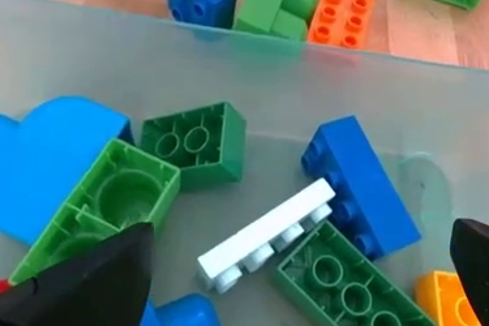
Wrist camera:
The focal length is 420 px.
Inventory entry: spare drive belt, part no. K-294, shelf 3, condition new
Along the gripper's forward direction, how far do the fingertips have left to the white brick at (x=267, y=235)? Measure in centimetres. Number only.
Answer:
5.5
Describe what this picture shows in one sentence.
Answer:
Colorful toy building blocks in green, blue, white and yellow-orange lie in a translucent plastic container, with dark gripper fingers at the lower edges and more blocks outside at the top.
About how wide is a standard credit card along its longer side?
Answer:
About 8.6 cm
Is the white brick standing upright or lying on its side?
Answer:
Lying on its side
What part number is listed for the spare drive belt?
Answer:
The part number for the spare drive belt is K-294.
